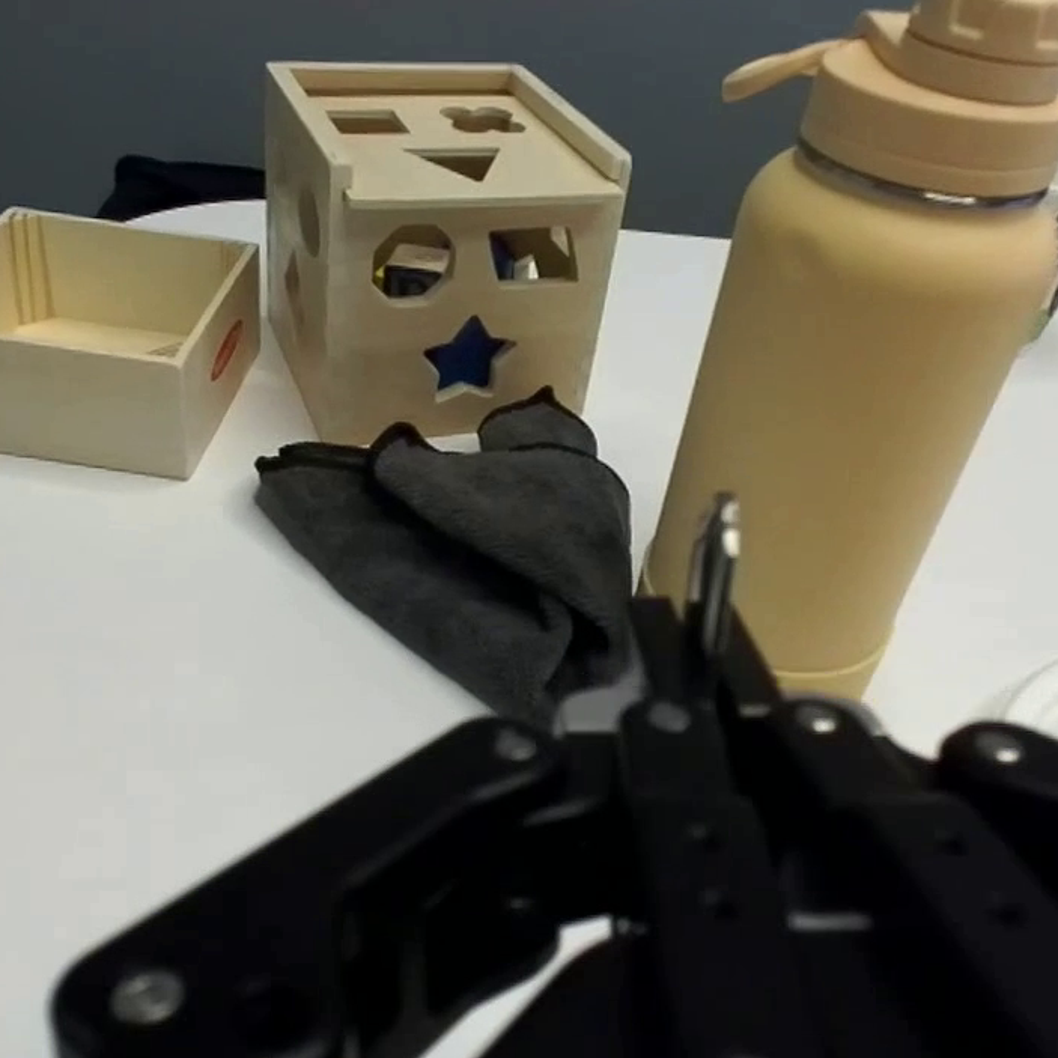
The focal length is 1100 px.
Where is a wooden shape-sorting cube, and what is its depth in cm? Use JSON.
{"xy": [446, 178], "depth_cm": 48.1}
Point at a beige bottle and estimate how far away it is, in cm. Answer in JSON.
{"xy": [894, 250], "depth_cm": 29.2}
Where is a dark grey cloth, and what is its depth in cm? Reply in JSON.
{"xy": [467, 544], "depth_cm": 44.7}
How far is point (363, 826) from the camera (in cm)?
10.6
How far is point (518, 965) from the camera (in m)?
0.121
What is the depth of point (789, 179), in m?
0.312
